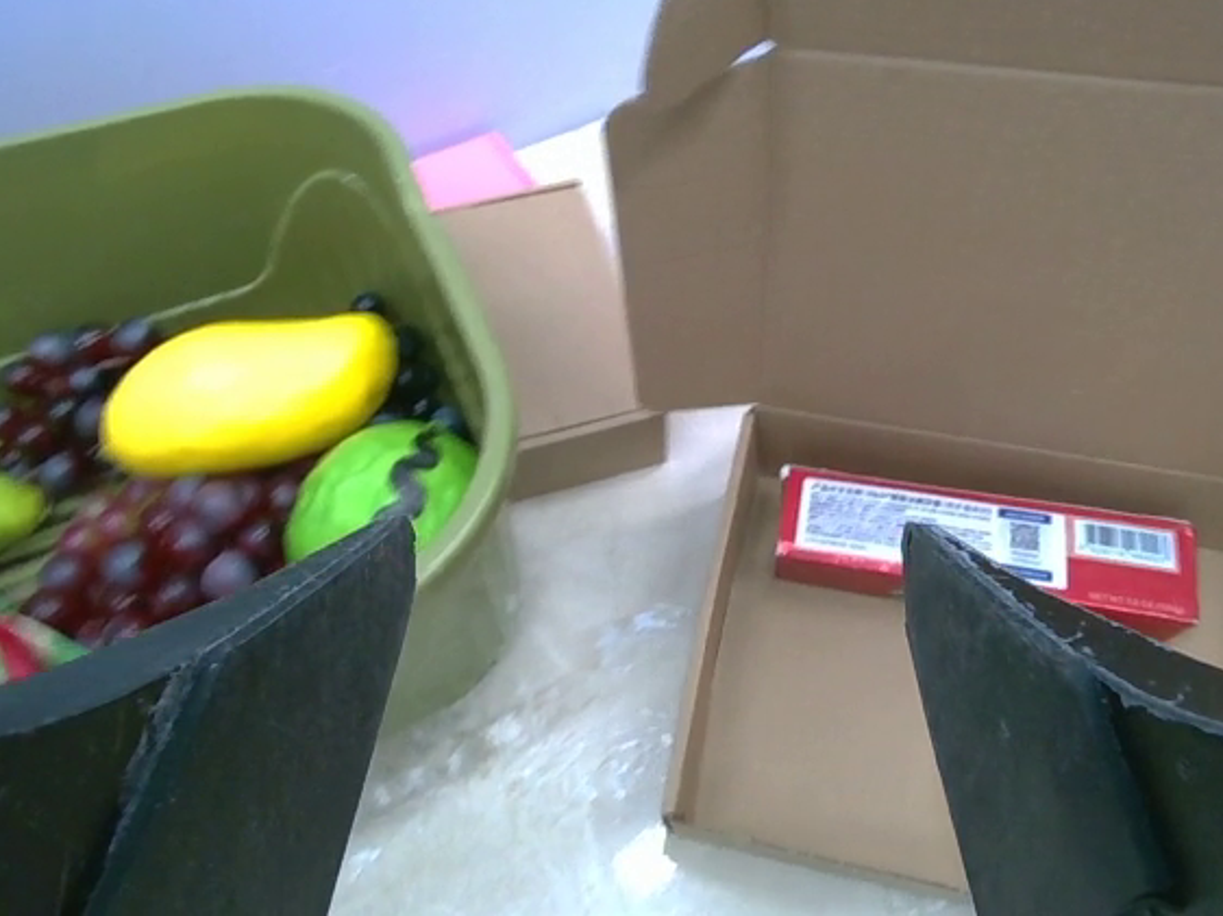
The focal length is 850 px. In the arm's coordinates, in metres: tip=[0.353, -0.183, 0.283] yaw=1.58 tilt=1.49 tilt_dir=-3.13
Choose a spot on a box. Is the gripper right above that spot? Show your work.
Box: at (995, 164)
Going straight down, the gripper lands at: (671, 816)
Offset right in the image: about 0.102 m
Offset up in the image: about 0.148 m
Image right, in the arm's axes = (cos(yaw), sin(yaw)) = (cos(1.58), sin(1.58)) = (-0.009, 1.000)
Image up, in the arm's axes = (-sin(yaw), cos(yaw)) = (-1.000, -0.009)
Move = offset right * image right + offset up * image up = 0.102 * (-0.009, 1.000) + 0.148 * (-1.000, -0.009) = (-0.149, 0.101) m
New position = tip + move = (0.353, -0.183) + (-0.149, 0.101) = (0.204, -0.082) m
Distance to move = sqrt((-0.149)^2 + 0.101^2) = 0.180 m
Lined up (within 0.02 m)? 0.180 >= 0.02, so no
